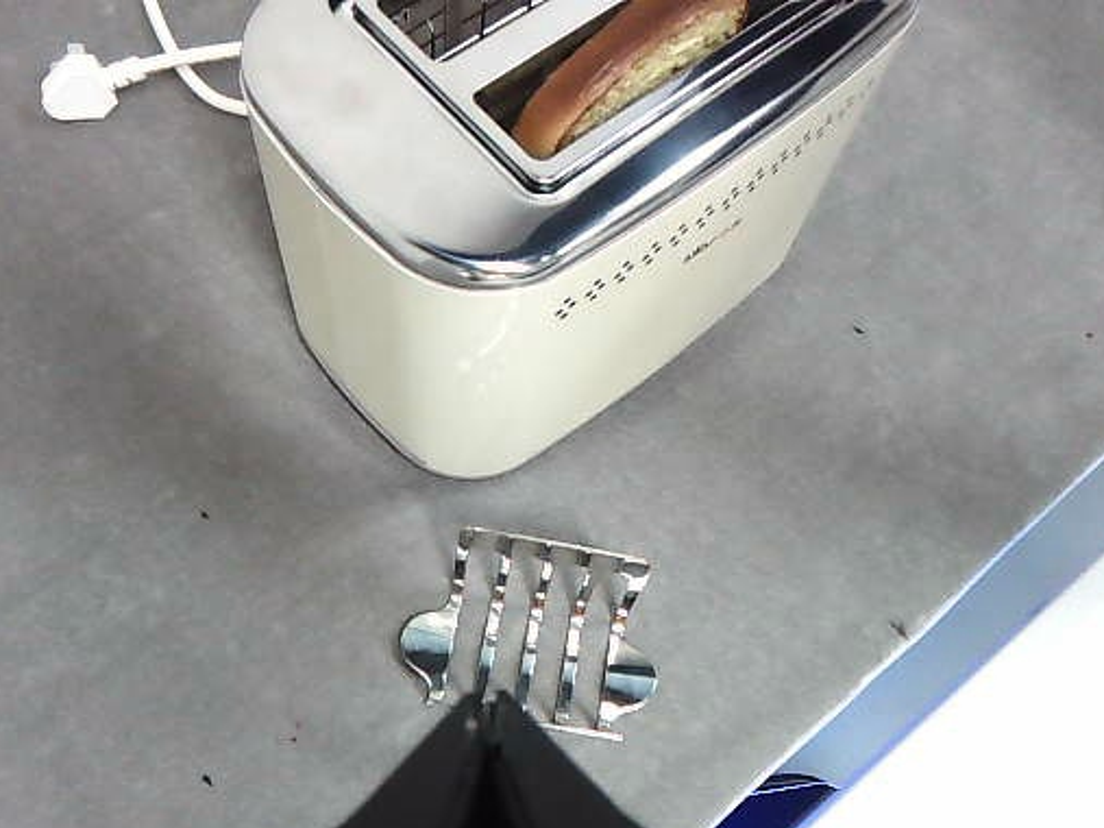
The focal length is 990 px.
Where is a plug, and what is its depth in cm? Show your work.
Position in the image: (75, 88)
Endpoints: (56, 118), (101, 64)
Size in pixels = sqrt((101 - 56)^2 + (118 - 64)^2) = 70 px
Physical size ≈ 3.8 cm
Distance from the camera = focal length * physical size / size in pixels = 990 * 3.8 / 70 = 53.7 cm
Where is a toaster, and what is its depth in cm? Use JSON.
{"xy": [486, 293], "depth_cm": 32.1}
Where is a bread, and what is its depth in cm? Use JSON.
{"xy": [652, 42], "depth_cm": 33.3}
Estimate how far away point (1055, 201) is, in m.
0.57
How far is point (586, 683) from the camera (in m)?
0.45
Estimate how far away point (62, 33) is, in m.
0.57
